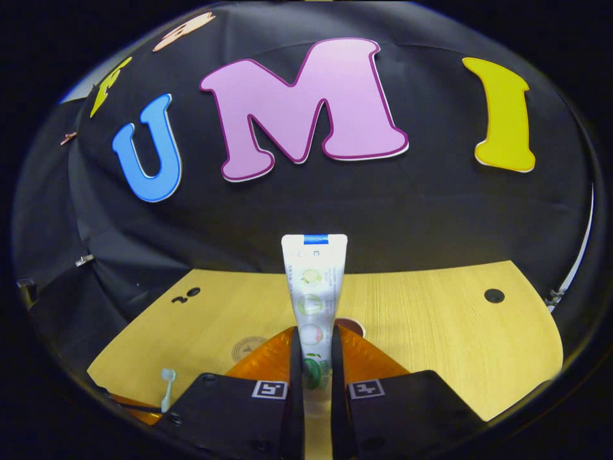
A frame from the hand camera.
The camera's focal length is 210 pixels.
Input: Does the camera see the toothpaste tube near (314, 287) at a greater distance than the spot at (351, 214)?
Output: No.
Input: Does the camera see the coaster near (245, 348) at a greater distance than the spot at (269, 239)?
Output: No.
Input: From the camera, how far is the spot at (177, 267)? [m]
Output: 0.690 m.
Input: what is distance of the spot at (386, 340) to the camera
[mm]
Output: 303 mm.
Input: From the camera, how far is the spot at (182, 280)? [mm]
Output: 661 mm.
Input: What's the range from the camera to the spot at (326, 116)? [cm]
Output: 29.9 cm.
